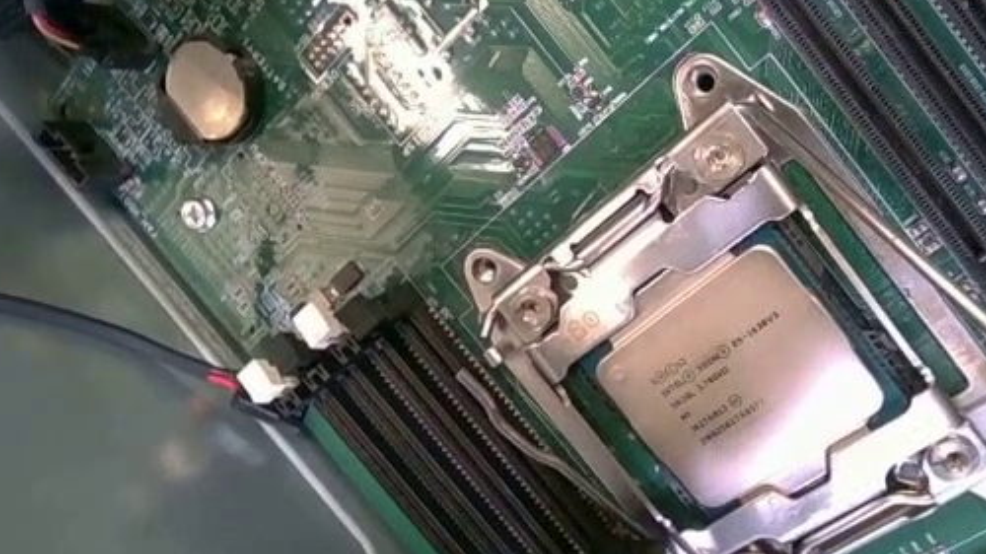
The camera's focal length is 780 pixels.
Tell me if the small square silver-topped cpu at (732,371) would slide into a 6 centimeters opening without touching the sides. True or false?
True.
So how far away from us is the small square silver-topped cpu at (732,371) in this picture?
Maybe 14.7 centimeters.
